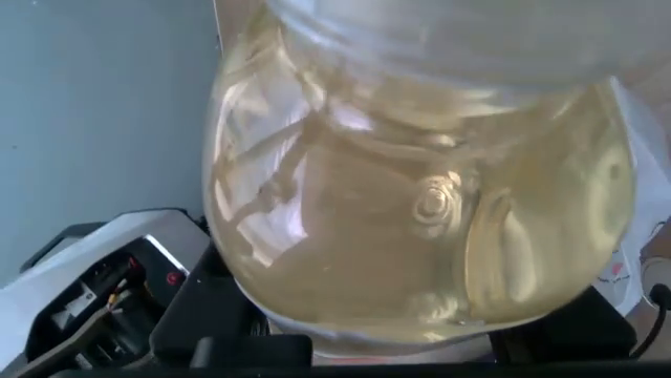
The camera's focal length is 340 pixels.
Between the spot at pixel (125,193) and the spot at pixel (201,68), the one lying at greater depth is the spot at pixel (201,68).
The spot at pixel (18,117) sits one hundred two centimetres from the camera.
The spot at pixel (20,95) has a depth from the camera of one hundred four centimetres.
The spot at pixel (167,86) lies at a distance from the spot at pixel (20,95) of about forty-three centimetres.
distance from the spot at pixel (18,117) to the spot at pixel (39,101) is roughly seven centimetres
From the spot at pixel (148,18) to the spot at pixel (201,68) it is twenty-nine centimetres.
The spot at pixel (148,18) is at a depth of one hundred seventeen centimetres.
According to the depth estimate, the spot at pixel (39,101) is one hundred four centimetres from the camera.
